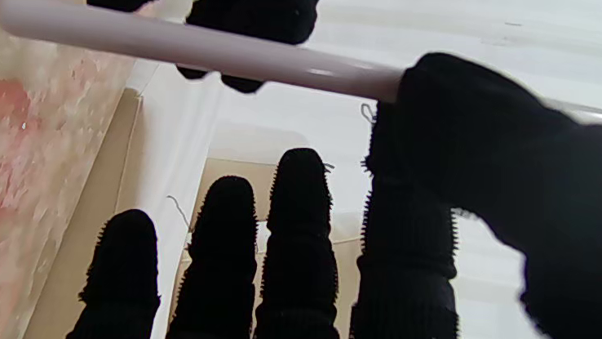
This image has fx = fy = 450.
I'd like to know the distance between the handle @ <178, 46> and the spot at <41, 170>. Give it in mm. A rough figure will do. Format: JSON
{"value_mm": 395}
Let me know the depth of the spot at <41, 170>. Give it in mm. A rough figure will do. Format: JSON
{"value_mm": 418}
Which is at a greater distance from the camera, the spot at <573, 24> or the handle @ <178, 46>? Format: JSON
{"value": "spot at <573, 24>"}
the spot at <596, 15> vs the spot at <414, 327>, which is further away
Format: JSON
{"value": "spot at <596, 15>"}
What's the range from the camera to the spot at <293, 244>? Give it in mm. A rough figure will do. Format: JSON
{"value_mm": 139}
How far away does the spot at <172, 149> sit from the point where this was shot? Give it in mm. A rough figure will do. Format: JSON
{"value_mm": 553}
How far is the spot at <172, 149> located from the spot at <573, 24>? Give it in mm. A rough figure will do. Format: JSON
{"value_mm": 702}
